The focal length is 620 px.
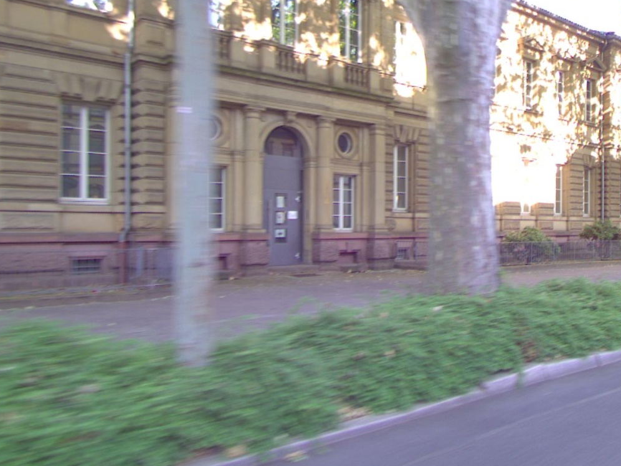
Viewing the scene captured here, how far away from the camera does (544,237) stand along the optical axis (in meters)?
21.2

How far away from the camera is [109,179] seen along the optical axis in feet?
50.4

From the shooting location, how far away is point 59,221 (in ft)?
48.6

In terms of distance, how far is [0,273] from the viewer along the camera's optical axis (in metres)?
14.0

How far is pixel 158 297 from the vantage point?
12.0m

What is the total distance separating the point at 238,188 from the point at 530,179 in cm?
1462

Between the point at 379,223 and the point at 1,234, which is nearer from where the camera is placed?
the point at 1,234

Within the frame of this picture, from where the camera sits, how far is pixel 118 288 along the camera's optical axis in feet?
46.6

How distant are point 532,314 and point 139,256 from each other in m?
10.1

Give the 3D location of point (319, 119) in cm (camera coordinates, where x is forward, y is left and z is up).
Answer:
(1788, -30, 315)

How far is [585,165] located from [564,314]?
76.3 feet

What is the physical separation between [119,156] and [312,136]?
17.4 feet

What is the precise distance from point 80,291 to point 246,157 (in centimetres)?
631

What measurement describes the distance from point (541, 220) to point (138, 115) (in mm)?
17581

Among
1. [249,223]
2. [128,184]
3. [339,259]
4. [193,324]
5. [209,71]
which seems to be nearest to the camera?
[209,71]

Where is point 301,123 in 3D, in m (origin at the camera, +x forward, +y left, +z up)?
(17.63, 0.23, 3.01)

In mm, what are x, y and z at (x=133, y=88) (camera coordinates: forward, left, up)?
(15318, 4171, 3329)

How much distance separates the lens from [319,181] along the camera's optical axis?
58.7 ft

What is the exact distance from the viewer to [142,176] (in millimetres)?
15110

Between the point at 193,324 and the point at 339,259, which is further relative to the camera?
the point at 339,259

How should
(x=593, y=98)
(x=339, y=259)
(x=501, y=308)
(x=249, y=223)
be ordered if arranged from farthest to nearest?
(x=593, y=98) > (x=339, y=259) > (x=249, y=223) > (x=501, y=308)

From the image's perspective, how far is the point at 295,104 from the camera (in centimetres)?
1716

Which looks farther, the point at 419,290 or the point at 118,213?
the point at 118,213
